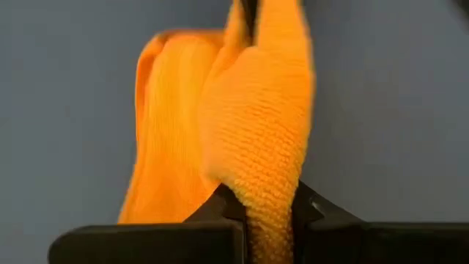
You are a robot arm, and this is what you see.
In a straight line, how far is the towel at (270, 192) from the fingertips?
=> about 3.7 centimeters
